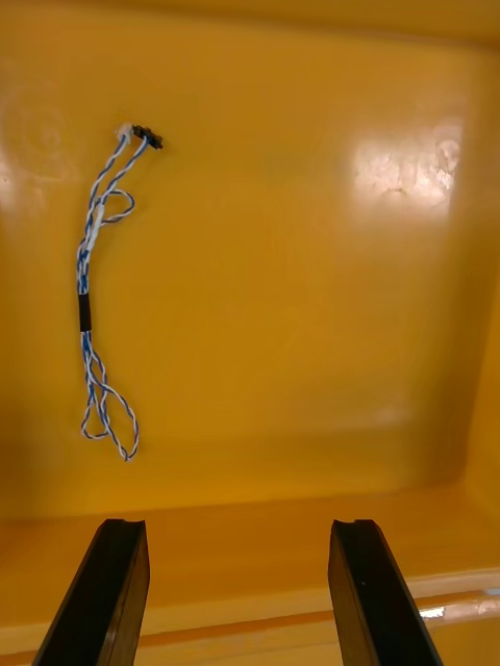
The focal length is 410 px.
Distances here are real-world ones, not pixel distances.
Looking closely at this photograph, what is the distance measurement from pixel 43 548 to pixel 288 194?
0.23 meters

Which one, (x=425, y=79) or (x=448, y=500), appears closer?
(x=425, y=79)

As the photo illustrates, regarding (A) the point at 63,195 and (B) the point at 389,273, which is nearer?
(A) the point at 63,195

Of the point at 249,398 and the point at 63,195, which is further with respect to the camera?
the point at 249,398

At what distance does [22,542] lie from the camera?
0.23m

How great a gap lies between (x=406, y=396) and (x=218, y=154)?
0.18 metres

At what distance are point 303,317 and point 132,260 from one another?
98 mm

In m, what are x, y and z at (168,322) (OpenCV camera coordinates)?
(-0.039, -0.006, 0.222)

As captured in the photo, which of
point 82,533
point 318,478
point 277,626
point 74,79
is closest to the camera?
point 74,79

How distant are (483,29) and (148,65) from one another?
0.17 metres

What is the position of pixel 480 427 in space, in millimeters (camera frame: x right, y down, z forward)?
(159, 63, 270)

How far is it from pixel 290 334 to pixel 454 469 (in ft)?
0.52

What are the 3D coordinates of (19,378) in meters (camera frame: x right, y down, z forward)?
(-0.117, 0.024, 0.216)

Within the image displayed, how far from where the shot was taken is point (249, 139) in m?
0.20

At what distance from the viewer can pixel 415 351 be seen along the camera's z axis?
253 millimetres

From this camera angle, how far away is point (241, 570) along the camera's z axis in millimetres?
213

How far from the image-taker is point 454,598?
0.22m

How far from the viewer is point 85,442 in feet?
0.76

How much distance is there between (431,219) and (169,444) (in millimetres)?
200

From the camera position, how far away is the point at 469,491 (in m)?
0.28

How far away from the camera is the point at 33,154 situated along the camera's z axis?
191 mm

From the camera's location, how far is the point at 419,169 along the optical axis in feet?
0.74

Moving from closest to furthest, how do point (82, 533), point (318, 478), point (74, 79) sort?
1. point (74, 79)
2. point (82, 533)
3. point (318, 478)
